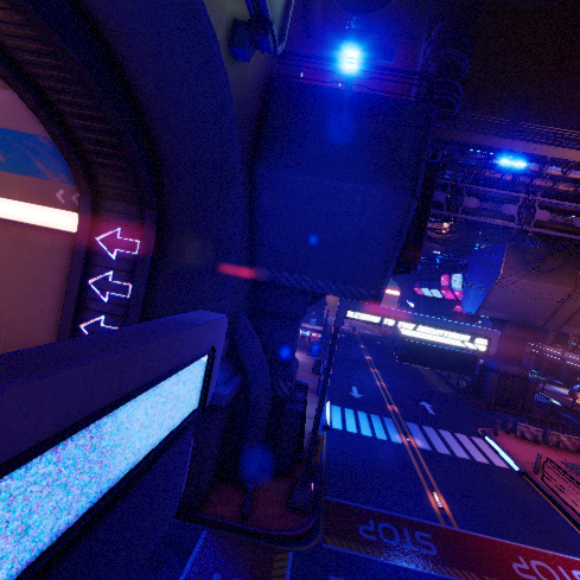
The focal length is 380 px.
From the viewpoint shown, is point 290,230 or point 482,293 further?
point 482,293

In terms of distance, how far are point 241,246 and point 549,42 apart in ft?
299

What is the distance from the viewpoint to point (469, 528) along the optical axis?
13904 mm

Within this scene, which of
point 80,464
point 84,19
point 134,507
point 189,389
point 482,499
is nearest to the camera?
point 80,464

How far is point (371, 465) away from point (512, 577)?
6.60 m

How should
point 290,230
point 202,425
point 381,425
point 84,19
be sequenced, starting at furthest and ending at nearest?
point 381,425 → point 290,230 → point 202,425 → point 84,19

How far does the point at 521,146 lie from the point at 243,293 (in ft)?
71.7

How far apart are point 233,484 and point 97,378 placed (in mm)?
13628

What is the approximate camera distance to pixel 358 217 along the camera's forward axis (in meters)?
11.9

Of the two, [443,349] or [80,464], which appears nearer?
[80,464]

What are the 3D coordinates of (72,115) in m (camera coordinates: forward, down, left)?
(9.80, -4.43, 5.50)

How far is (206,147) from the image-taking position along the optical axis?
33.2ft

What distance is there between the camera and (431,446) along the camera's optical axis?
21023mm

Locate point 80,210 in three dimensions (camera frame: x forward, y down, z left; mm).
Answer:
(12003, -2475, 6506)

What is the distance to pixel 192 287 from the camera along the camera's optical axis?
1205 centimetres

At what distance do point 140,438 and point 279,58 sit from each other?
501 inches

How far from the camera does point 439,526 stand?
1371 cm

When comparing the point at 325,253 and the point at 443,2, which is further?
the point at 443,2

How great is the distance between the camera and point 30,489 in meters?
1.46

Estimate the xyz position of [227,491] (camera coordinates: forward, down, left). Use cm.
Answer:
(1310, 690, 213)

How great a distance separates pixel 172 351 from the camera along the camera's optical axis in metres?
2.45

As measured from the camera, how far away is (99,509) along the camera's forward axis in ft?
6.48

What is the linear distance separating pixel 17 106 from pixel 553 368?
6549cm
